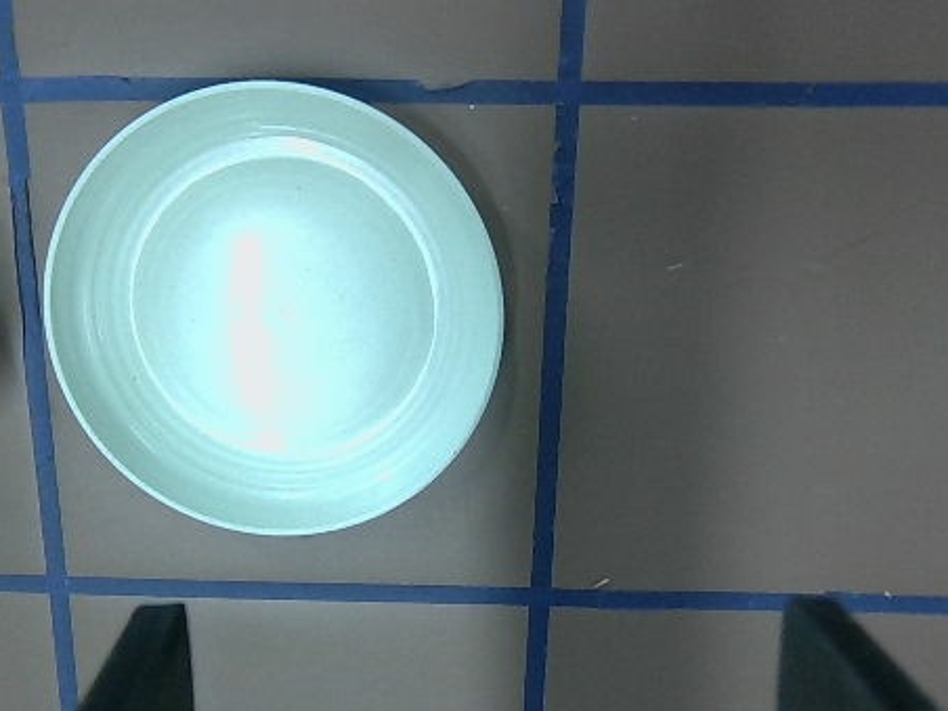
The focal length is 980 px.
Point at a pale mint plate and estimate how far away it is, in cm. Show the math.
Position in the image: (273, 296)
Edge pixels: (45, 308), (502, 308)
Span in the image = 502 - 45 = 457 px
Actual span: about 19.6 cm
Depth = focal length * actual span / span in the image = 980 * 19.6 / 457 = 42.0 cm
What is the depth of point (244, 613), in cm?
48.6
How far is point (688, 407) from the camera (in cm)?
44.8
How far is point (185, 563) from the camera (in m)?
0.479
